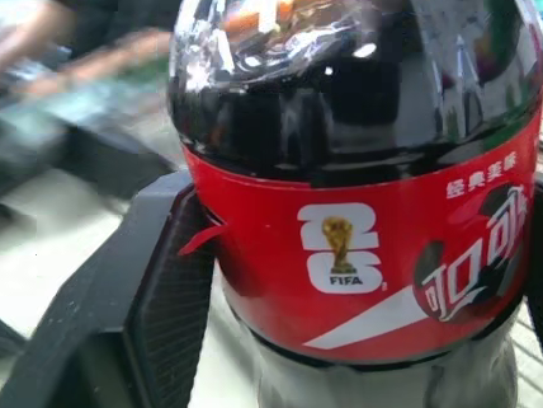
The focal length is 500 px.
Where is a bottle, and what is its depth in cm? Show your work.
Pixel: (395, 275)
Edge pixels: (185, 153), (536, 153)
Span in the image = 536 - 185 = 351 px
True span ≈ 4.9 cm
Depth = focal length · true span / span in the image = 500 · 4.9 / 351 = 7.0 cm
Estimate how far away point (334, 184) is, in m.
0.061
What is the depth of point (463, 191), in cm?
6.3
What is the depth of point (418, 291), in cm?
6.8
